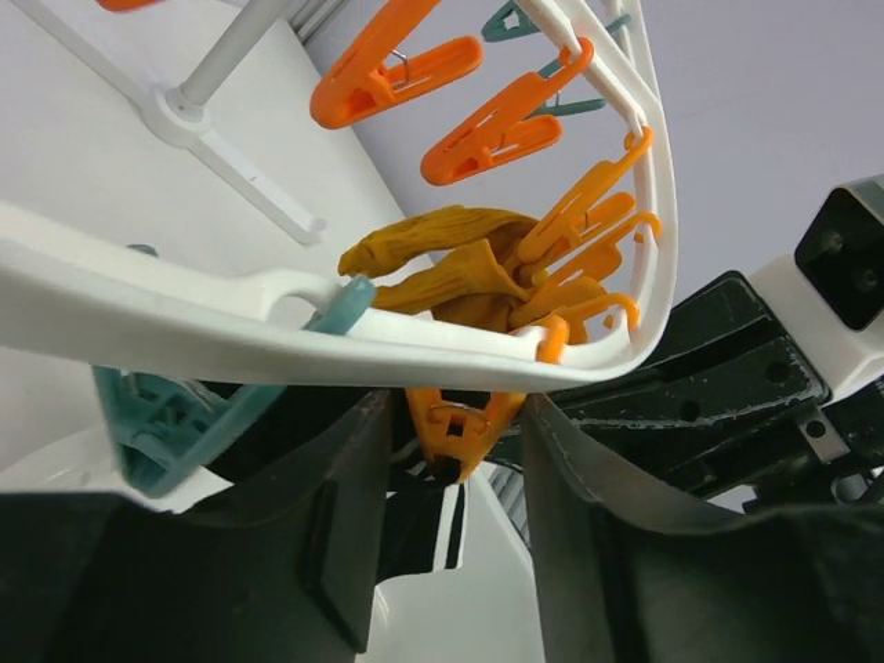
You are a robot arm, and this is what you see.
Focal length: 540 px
- Distance between end-effector fingertips and the clothespin located at column 456, row 431 in cm? Return JSON.
- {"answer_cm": 1.4}
